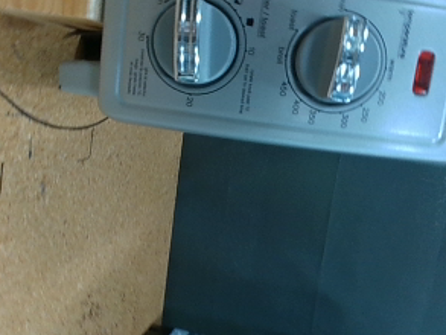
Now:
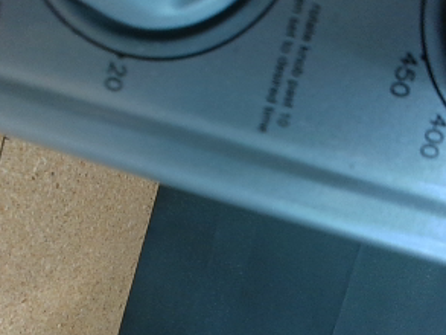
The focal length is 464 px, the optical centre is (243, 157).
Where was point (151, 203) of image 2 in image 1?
[176, 172]
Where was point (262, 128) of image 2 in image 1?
[240, 112]
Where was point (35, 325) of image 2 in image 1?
[117, 260]
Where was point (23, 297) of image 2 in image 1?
[109, 240]
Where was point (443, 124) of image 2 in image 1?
[298, 102]
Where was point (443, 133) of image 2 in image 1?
[298, 105]
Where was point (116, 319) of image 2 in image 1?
[164, 263]
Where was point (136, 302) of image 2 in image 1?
[176, 249]
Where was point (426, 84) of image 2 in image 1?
[291, 90]
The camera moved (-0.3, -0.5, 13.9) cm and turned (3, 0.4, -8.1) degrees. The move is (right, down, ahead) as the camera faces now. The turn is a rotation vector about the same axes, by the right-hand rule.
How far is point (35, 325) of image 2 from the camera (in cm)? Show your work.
Same point in image 1: (117, 260)
Lens distortion: small
Without the rotation = (117, 260) rotated by (-3, -0.4, 8.1) degrees = (97, 267)
Disparity in x = 97 - 35 = 62 px
Pixels from centre = 97 - 243 = -146 px
Depth = (focal length * move right - pixels from centre * move ahead) / disparity = (464 * (-0.3) - (-146) * 13.9) / 62 = (-139.2 - (-2029.4)) / 62 = 1890.2 / 62 = 30.5 cm
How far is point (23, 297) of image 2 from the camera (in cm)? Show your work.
Same point in image 1: (109, 240)
Lens distortion: small
Without the rotation = (109, 240) rotated by (-3, -0.4, 8.1) degrees = (92, 245)
Disparity in x = 92 - 23 = 69 px
Pixels from centre = 92 - 243 = -151 px
Depth = (focal length * move right - pixels from centre * move ahead) / disparity = (464 * (-0.3) - (-151) * 13.9) / 69 = (-139.2 - (-2098.9)) / 69 = 1959.7 / 69 = 28.4 cm
